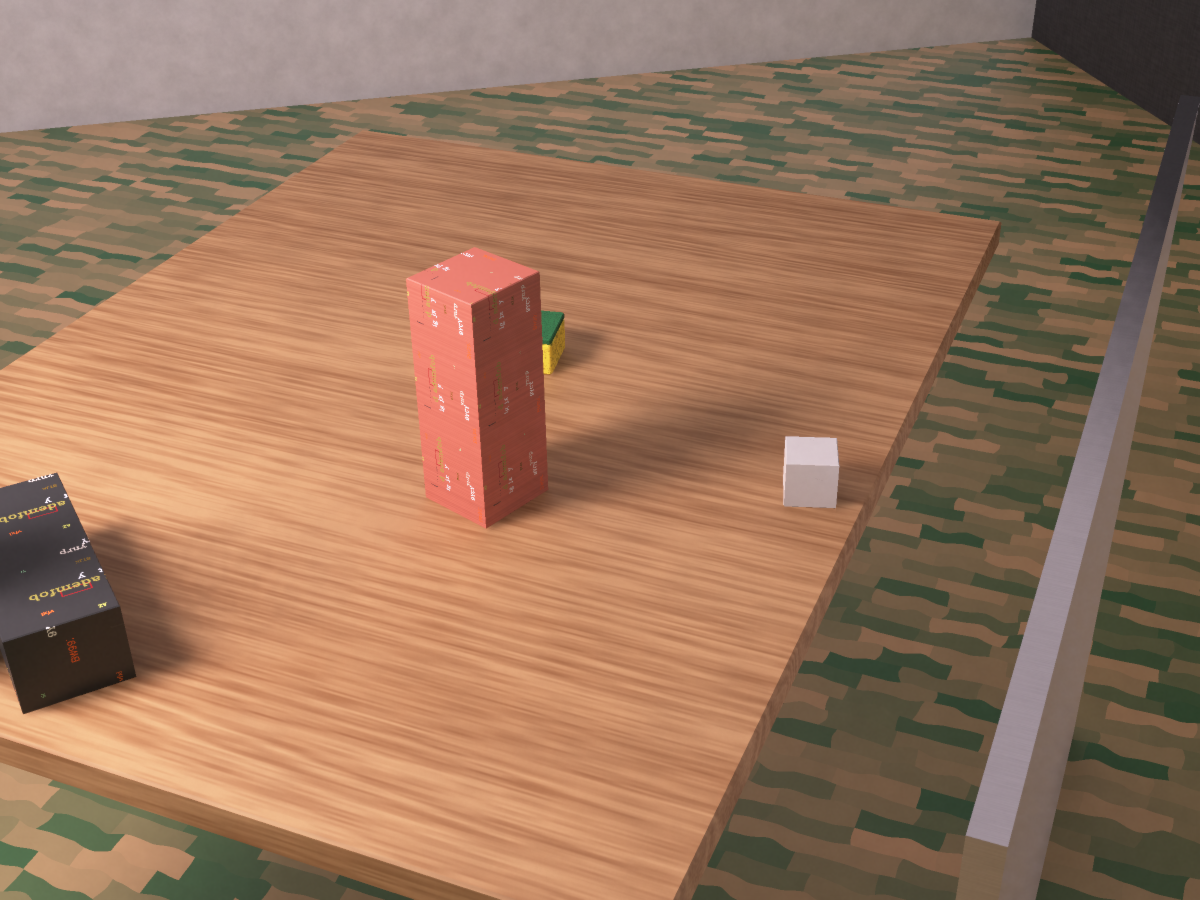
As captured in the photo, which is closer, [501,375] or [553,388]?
[501,375]

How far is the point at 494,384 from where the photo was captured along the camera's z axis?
1.19 metres

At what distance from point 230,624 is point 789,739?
1098 millimetres

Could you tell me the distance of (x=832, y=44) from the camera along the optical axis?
4.49 meters

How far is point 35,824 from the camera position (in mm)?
1957

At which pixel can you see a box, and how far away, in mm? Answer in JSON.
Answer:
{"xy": [55, 600], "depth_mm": 1063}

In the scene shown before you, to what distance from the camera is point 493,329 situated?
3.810 feet

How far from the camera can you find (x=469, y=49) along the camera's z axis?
4246 millimetres

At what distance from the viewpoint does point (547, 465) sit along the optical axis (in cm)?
132.0

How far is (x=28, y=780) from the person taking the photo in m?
2.02

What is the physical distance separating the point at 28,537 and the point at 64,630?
0.378 feet

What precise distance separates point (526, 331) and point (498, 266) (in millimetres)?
55

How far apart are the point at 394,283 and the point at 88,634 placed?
658 mm

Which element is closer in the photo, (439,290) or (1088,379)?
(439,290)

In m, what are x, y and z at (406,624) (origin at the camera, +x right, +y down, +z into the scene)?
(-0.144, 0.129, 1.139)

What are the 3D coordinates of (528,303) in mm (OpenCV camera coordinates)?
(-55, -113, 1182)

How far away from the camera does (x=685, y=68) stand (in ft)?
14.51

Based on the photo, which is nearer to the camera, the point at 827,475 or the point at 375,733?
the point at 375,733
